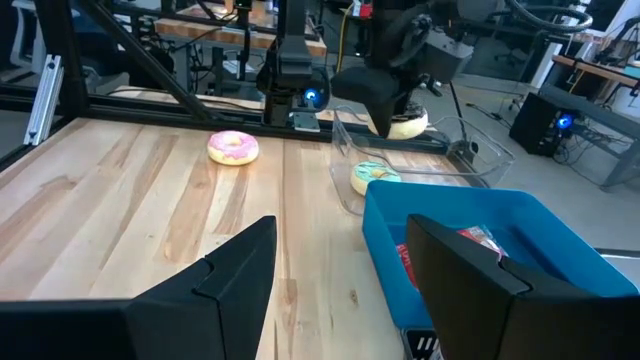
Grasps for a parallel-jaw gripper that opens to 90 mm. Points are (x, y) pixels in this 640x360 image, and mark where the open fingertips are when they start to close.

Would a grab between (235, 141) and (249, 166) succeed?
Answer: Yes

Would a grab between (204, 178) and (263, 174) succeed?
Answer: No

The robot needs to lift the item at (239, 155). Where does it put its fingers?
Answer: [[205, 152], [260, 154]]

